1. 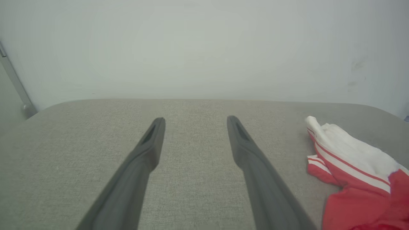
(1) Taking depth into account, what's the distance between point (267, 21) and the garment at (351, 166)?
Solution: 19.9 inches
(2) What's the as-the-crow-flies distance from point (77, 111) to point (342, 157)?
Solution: 22.1 inches
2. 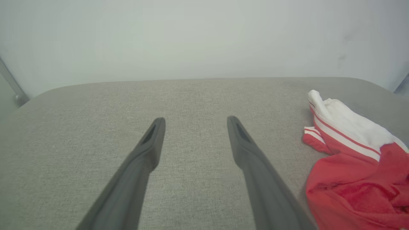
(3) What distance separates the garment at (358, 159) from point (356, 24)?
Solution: 28.5 inches
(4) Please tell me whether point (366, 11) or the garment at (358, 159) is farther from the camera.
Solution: Point (366, 11)
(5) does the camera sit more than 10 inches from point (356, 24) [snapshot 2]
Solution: Yes
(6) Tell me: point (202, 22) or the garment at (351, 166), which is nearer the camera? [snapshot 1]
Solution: The garment at (351, 166)
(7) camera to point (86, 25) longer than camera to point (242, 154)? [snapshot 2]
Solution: Yes
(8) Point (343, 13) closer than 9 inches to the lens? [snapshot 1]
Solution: No
